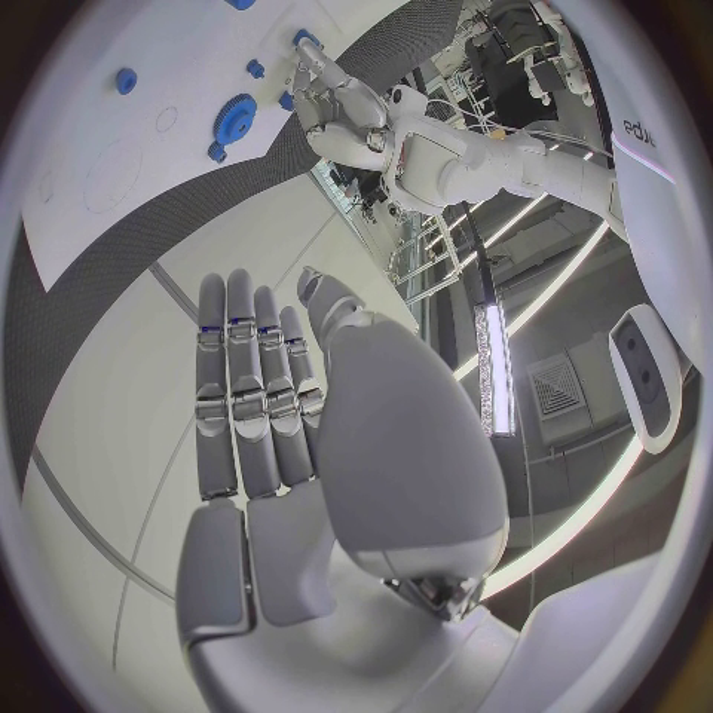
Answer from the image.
**What's the range from the camera to the surface at <271, 277>?
(1) 26.3 inches (2) 47.2 inches**
2

**How much distance separates the camera from the surface at <323, 225>?
(1) 25.8 inches (2) 53.4 inches**
2

**Tell me how far into the scene the surface at <489, 312> sits, measured from the camera.
(1) 13.1 inches (2) 44.7 inches (3) 24.2 inches (4) 7.1 inches**
3

**Tell me: the surface at <296, 268> or the surface at <177, 455>, which is nearer the camera?
(1) the surface at <177, 455> (2) the surface at <296, 268>**
1

**Estimate how far from the lens the surface at <189, 210> is.
(1) 68.7 inches (2) 9.6 inches (3) 35.7 inches (4) 18.5 inches**
2

**In this picture, how far from the camera is the surface at <394, 305>?
(1) 54.0 inches (2) 28.8 inches**
1

